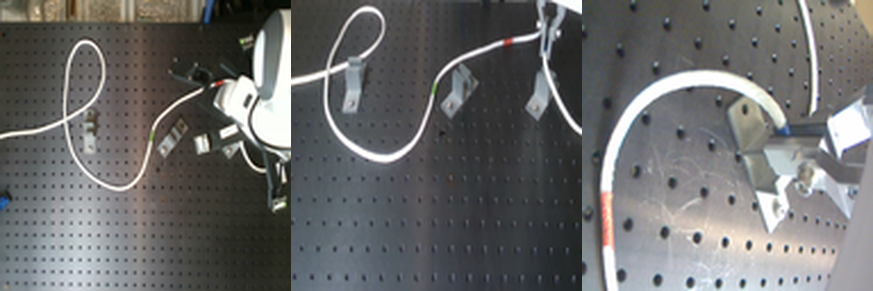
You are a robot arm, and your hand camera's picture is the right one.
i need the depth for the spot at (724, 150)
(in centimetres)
About 17.6 centimetres.

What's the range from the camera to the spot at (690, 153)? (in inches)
6.3 inches or so.

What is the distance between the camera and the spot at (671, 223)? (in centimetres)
I'd say 15.0 centimetres.

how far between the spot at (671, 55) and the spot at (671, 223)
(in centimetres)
That's roughly 8.4 centimetres.

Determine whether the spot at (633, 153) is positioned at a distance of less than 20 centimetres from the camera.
Yes.

